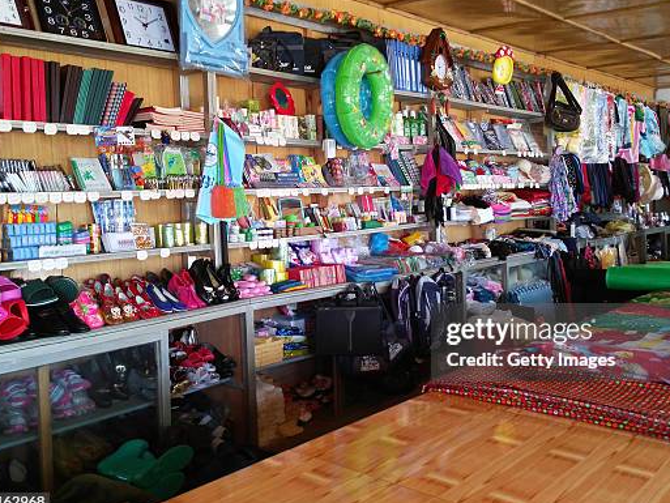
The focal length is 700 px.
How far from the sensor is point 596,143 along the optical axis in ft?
27.8

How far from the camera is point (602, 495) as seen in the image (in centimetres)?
171

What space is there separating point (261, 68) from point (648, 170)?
7058 millimetres

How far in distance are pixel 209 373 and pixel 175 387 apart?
0.88ft

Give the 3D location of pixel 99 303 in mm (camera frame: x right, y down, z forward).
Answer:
(-1269, 282, 3854)

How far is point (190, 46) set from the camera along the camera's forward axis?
4.10m

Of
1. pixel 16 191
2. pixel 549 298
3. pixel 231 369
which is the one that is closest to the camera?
pixel 16 191

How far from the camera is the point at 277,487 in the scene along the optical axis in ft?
6.01

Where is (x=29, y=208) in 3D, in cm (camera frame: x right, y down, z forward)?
(-157, -22, 367)

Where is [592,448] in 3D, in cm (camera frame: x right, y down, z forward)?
(74, 57, 200)

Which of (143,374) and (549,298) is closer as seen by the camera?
(143,374)

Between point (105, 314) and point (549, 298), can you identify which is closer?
point (105, 314)

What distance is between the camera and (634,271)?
3.95 metres

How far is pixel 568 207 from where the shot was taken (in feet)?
26.0

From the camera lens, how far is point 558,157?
7870mm

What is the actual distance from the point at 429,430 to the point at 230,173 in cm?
260

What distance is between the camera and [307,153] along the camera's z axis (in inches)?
213

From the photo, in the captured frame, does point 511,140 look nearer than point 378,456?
No

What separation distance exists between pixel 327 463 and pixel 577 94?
7.22 meters

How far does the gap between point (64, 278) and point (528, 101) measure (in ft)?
18.5

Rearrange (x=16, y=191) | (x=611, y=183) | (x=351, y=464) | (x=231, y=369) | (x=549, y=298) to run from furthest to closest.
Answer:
(x=611, y=183) → (x=549, y=298) → (x=231, y=369) → (x=16, y=191) → (x=351, y=464)

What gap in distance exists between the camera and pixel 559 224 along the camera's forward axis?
817 centimetres

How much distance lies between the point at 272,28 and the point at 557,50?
4.45 metres
